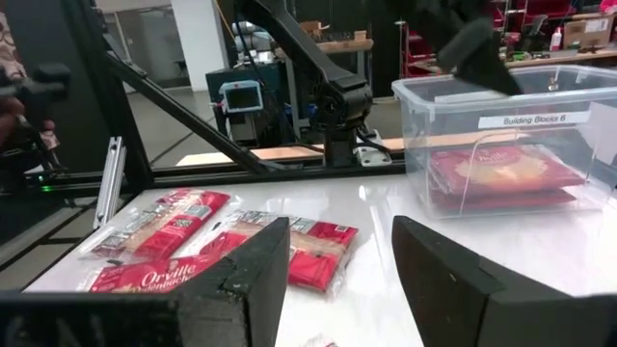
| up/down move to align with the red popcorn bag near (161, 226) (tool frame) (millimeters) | down 146 |
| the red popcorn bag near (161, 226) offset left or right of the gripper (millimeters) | left 201 |
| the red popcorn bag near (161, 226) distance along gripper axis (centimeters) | 25.1 |
